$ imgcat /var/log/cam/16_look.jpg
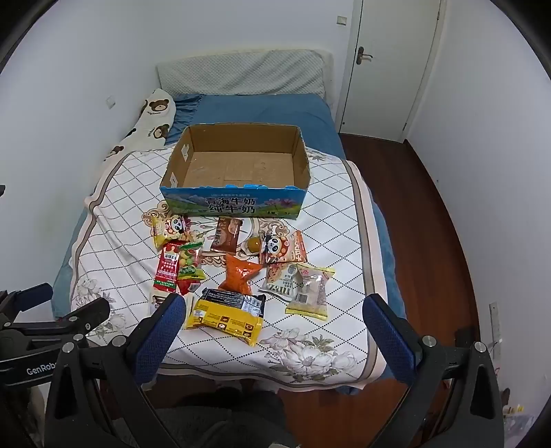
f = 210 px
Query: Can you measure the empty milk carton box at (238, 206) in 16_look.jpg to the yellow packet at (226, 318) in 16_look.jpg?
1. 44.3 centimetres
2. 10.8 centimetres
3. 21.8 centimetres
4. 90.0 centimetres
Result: 3
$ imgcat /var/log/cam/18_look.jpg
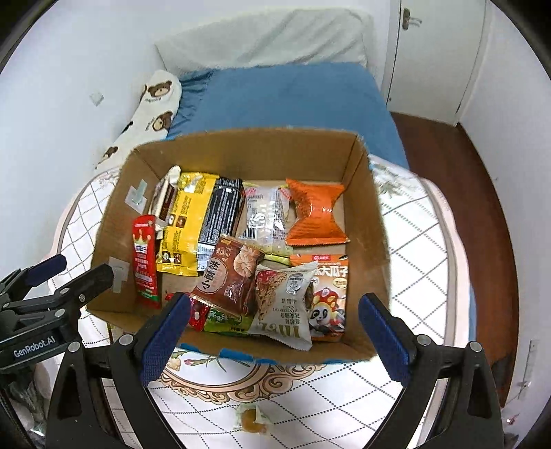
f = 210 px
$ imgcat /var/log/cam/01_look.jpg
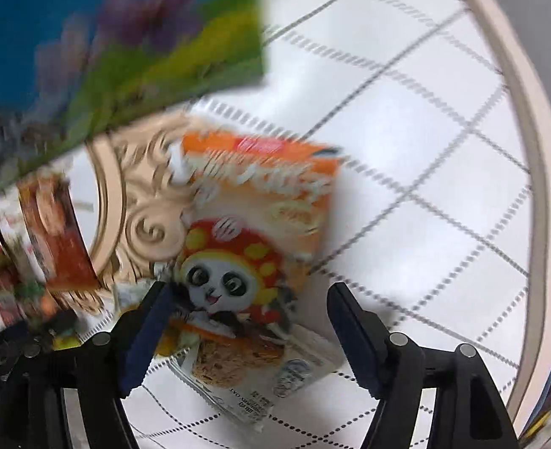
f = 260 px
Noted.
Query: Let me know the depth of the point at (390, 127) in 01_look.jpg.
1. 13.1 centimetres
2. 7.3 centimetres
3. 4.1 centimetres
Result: 1
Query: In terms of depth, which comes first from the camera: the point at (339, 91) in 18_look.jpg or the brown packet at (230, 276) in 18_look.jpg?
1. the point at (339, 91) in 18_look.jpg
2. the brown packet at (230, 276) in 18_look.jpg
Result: 2
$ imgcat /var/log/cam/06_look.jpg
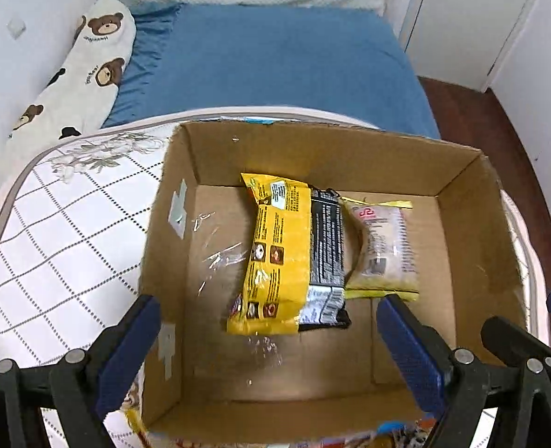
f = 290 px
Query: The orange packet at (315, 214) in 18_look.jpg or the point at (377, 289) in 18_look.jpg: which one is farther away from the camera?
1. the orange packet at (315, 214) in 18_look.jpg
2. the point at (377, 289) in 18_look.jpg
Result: 1
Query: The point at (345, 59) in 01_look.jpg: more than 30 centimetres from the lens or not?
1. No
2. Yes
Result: 1
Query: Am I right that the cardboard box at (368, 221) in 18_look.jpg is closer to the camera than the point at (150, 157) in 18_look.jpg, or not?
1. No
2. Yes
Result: 2
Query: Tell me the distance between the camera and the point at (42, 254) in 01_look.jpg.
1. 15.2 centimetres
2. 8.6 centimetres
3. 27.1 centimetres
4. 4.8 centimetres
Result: 1
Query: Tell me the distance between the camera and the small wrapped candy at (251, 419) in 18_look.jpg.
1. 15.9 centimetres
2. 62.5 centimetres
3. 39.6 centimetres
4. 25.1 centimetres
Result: 4
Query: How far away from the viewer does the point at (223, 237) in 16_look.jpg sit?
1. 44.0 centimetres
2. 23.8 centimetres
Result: 1
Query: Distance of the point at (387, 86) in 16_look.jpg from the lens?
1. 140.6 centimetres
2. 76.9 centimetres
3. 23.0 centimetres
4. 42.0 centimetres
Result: 1
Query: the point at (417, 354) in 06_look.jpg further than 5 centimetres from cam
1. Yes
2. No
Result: 1
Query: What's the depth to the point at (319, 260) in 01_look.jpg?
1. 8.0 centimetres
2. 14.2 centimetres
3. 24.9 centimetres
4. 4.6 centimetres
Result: 2
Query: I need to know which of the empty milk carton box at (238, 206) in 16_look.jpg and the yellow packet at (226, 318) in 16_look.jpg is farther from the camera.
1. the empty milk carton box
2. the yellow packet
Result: 1
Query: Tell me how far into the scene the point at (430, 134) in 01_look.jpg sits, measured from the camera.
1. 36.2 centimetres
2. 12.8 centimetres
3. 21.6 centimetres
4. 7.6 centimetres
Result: 2
